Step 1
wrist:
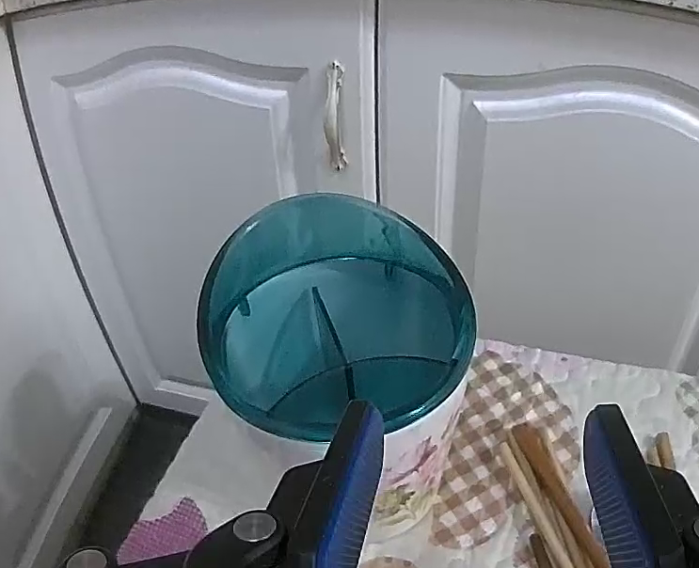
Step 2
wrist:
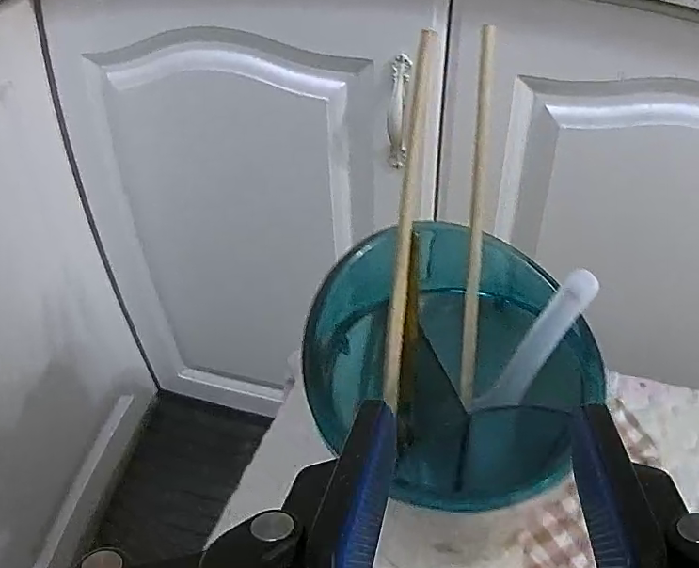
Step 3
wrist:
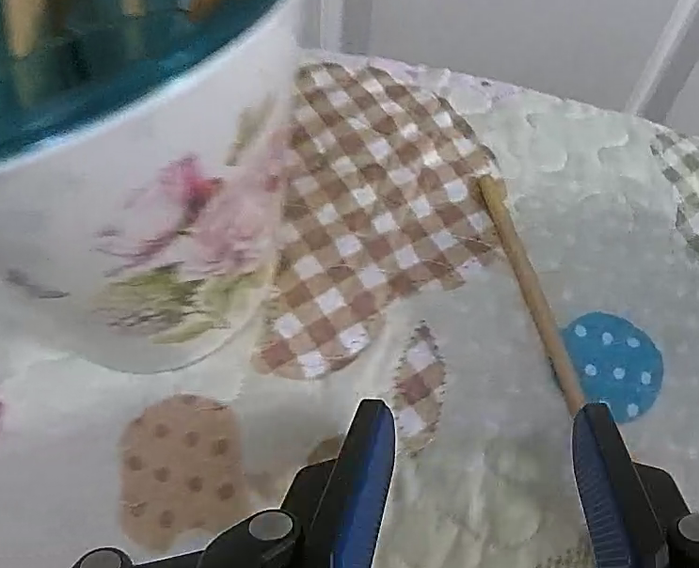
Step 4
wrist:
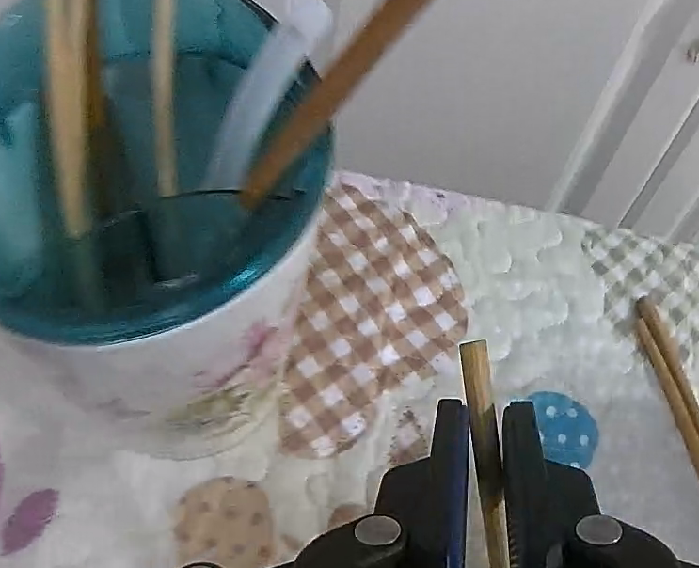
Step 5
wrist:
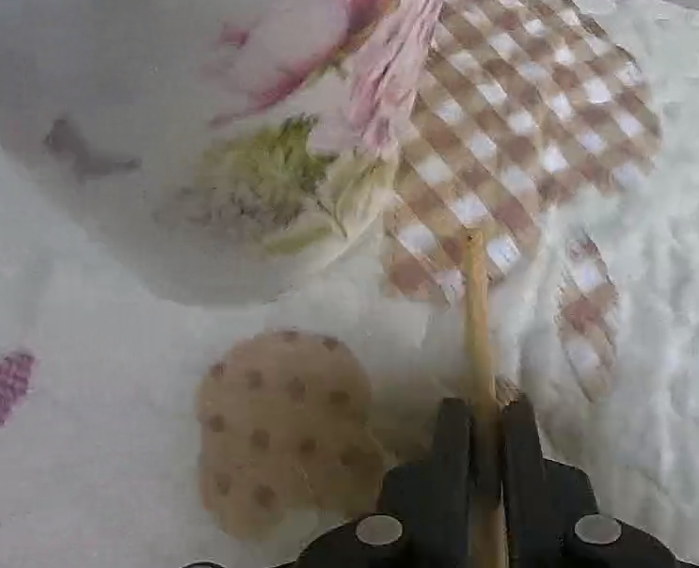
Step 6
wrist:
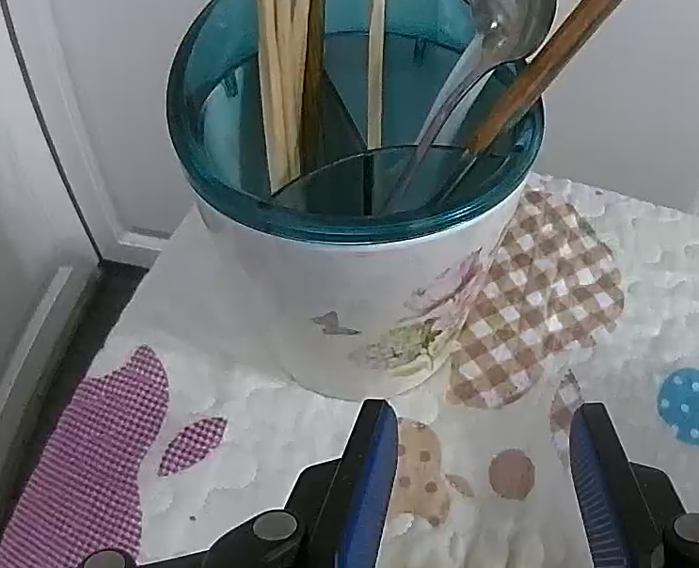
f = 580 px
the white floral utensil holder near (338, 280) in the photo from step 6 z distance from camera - 0.161 metres
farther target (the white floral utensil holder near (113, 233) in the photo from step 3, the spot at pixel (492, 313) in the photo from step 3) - The spot at pixel (492, 313) in the photo from step 3
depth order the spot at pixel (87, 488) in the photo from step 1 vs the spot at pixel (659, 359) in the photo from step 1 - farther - The spot at pixel (87, 488) in the photo from step 1
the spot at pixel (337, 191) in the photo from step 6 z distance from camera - 0.198 metres
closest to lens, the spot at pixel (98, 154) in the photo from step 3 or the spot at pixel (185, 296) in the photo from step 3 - The spot at pixel (98, 154) in the photo from step 3
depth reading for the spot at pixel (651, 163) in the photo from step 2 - 0.444 metres
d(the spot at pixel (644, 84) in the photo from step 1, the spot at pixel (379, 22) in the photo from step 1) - 0.233 metres
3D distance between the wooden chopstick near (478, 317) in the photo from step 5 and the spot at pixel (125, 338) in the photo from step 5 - 0.089 metres
